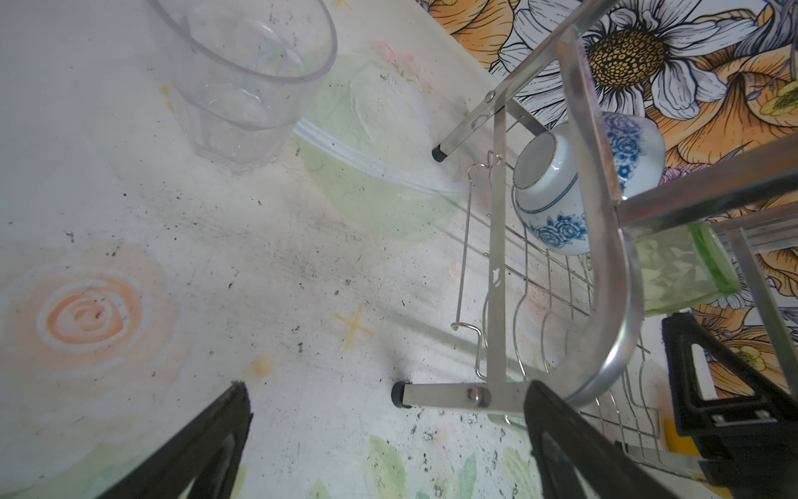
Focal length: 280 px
If the dish rack near (599, 380) were knocked straight sideways toward the closer of the photo's left and right edges, which edge would it head for, right or left?
right

To group a napkin with the blue-and-white bowl near (550, 208), which side of the photo, left or right, should it be placed on?
right

